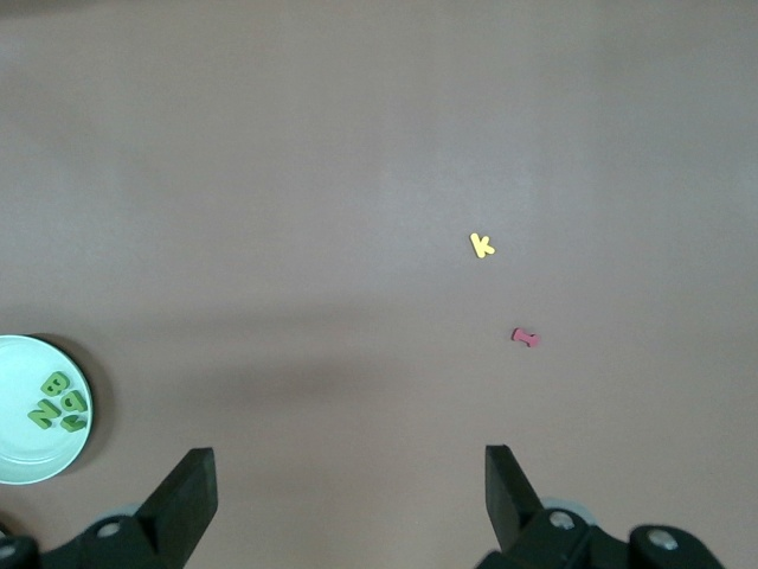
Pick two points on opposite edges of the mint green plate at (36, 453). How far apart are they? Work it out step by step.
True size ≈ 17.7 cm
Edge pixels: (46, 343), (46, 478)
Apparent size = 478 − 343 = 135 px
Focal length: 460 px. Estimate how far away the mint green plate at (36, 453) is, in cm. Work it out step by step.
Depth = focal length × true size / apparent size = 460 × 17.7 / 135 = 60.3 cm
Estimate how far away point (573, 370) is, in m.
0.62
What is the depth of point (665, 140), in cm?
59.3
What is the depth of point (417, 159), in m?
0.59
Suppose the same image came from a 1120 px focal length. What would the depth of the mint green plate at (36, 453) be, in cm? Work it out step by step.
Depth = focal length × true size / apparent size = 1120 × 17.7 / 135 = 146.8 cm
